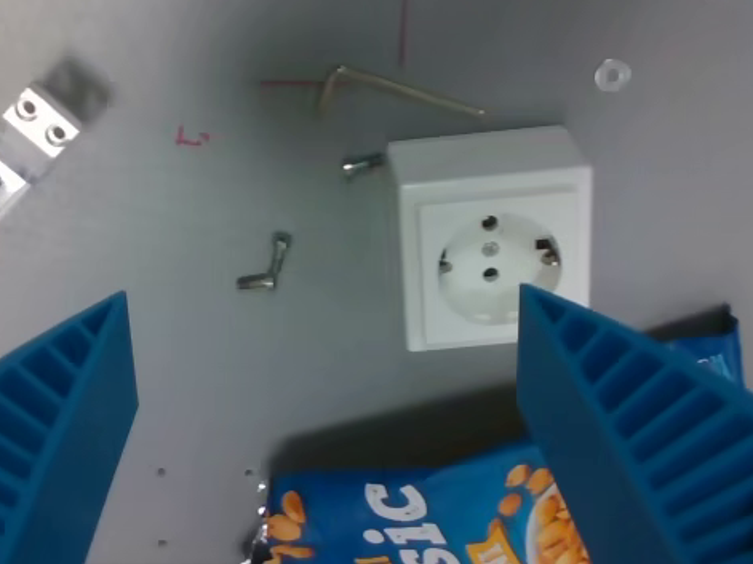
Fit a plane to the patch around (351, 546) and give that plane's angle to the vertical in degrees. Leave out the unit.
82

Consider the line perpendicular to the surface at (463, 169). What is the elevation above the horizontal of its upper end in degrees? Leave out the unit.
3

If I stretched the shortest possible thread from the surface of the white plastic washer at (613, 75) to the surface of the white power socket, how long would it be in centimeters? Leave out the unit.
2.0

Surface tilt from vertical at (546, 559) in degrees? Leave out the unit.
76

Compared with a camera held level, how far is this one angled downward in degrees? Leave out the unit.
64

